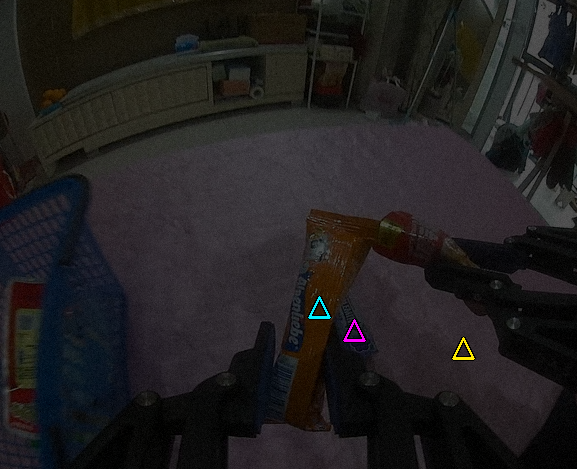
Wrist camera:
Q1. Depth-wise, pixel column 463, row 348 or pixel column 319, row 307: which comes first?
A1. Pixel column 319, row 307.

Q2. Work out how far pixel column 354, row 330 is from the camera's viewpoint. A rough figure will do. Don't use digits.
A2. Twenty centimetres.

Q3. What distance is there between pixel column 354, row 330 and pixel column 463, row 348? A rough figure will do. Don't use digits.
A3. Thirteen centimetres.

